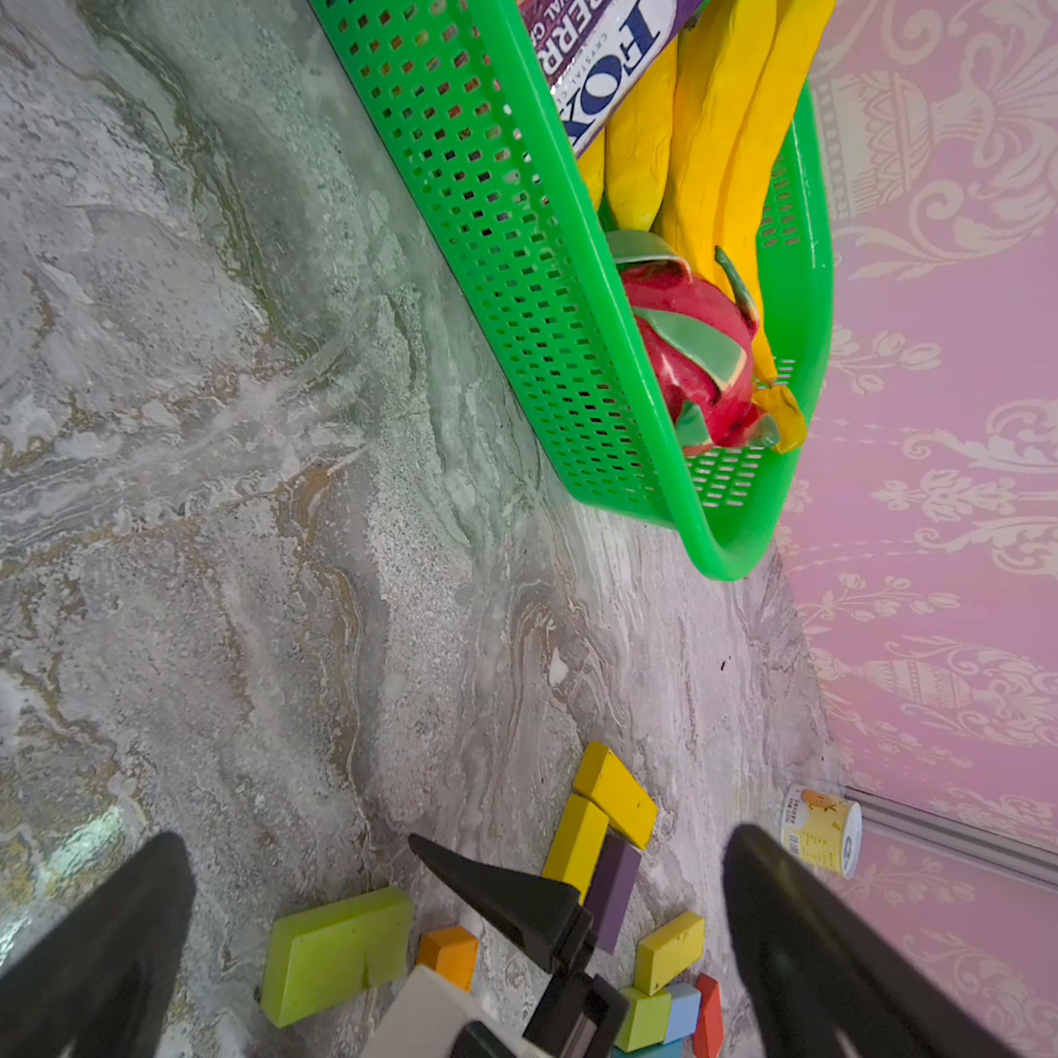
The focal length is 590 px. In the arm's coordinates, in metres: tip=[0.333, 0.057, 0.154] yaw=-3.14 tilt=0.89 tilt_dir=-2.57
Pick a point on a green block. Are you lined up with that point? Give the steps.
Green block: at (339, 945)
Spot straight below the gripper: (147, 676)
Offset right in the image ~ 0.063 m
Offset up in the image ~ -0.109 m
Image right, in the arm's axes = (cos(yaw), sin(yaw)) = (cos(-3.14), sin(-3.14)) = (-1.000, -0.002)
Image up, in the arm's axes = (-sin(yaw), cos(yaw)) = (0.002, -1.000)
Move = offset right * image right + offset up * image up = 0.063 * (-1.000, -0.002) + (-0.109) * (0.002, -1.000) = (-0.063, 0.109) m
Goal = tip + move = (0.333, 0.057) + (-0.063, 0.109) = (0.270, 0.166) m
Length of the move = sqrt((-0.063)**2 + 0.109**2) = 0.126 m
Lined up (within 0.02 m)? 0.126 >= 0.02, so no
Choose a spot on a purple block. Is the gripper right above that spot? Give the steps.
Purple block: at (621, 861)
Spot straight below the gripper: (147, 676)
Offset right in the image ~ 0.280 m
Offset up in the image ~ -0.168 m
Image right, in the arm's axes = (cos(yaw), sin(yaw)) = (cos(-3.14), sin(-3.14)) = (-1.000, -0.002)
Image up, in the arm's axes = (-sin(yaw), cos(yaw)) = (0.002, -1.000)
Move = offset right * image right + offset up * image up = 0.280 * (-1.000, -0.002) + (-0.168) * (0.002, -1.000) = (-0.280, 0.167) m
Goal = tip + move = (0.333, 0.057) + (-0.280, 0.167) = (0.053, 0.224) m
Length of the move = sqrt((-0.280)**2 + 0.167**2) = 0.326 m
Lined up (within 0.02 m)? 0.326 >= 0.02, so no
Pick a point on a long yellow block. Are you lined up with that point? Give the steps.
Long yellow block: at (603, 780)
Spot straight below the gripper: (147, 676)
Offset right in the image ~ 0.256 m
Offset up in the image ~ -0.109 m
Image right, in the arm's axes = (cos(yaw), sin(yaw)) = (cos(-3.14), sin(-3.14)) = (-1.000, -0.002)
Image up, in the arm's axes = (-sin(yaw), cos(yaw)) = (0.002, -1.000)
Move = offset right * image right + offset up * image up = 0.256 * (-1.000, -0.002) + (-0.109) * (0.002, -1.000) = (-0.256, 0.108) m
Goal = tip + move = (0.333, 0.057) + (-0.256, 0.108) = (0.077, 0.165) m
Length of the move = sqrt((-0.256)**2 + 0.108**2) = 0.278 m
Lined up (within 0.02 m)? 0.278 >= 0.02, so no
